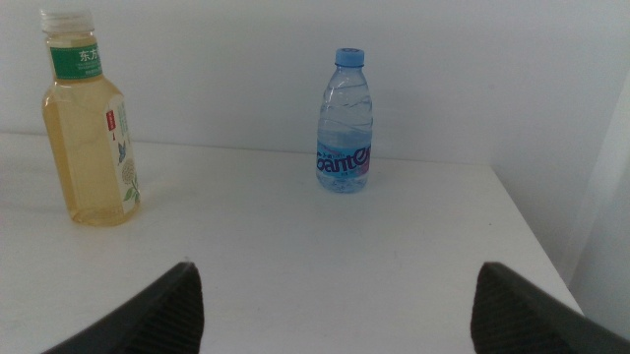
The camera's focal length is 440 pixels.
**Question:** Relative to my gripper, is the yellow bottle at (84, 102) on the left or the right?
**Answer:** left

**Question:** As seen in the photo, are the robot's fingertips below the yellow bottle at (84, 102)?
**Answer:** yes

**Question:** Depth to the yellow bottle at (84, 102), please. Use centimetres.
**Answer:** 39.3cm

